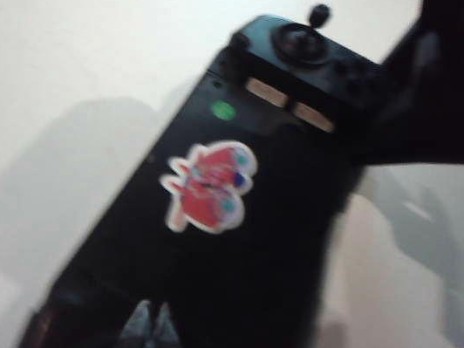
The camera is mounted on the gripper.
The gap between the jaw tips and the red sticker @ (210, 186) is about 2.6in.
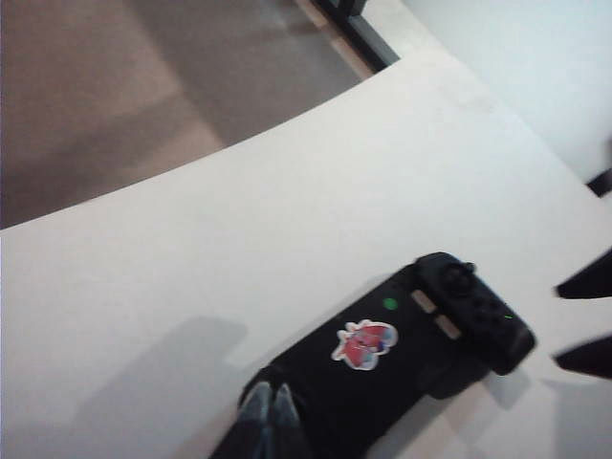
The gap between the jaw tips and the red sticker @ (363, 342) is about 8.8in.
